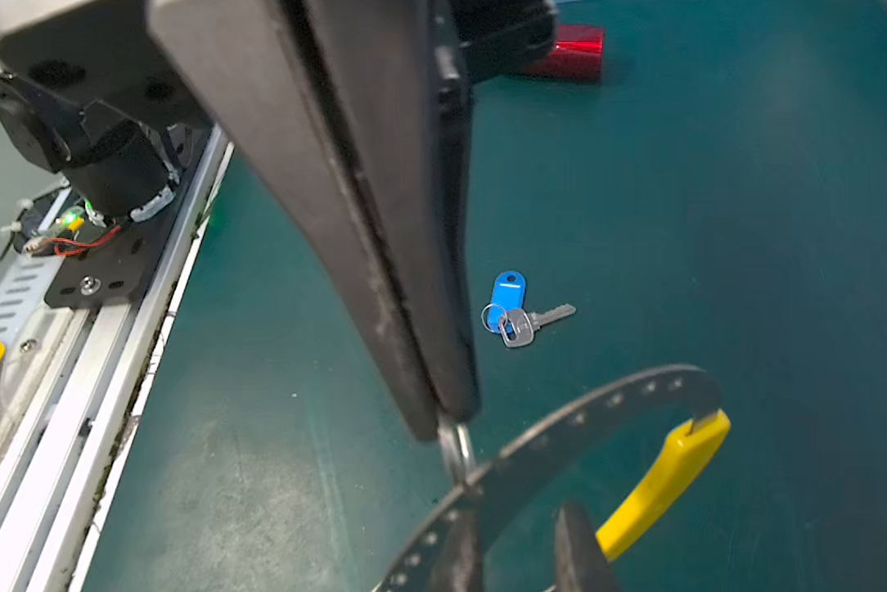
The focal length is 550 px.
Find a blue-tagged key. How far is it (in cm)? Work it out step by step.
Pixel: (506, 300)
Endpoints: (493, 332), (517, 271)
Size in the image = sqrt((517 - 493)**2 + (332 - 271)**2) = 66 px
Actual size ~ 4.7 cm
Distance from the camera = focal length * actual size / size in the image = 550 * 4.7 / 66 = 39.2 cm
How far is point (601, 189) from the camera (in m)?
0.460
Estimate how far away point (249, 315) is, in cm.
40.0
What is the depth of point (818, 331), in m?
0.361
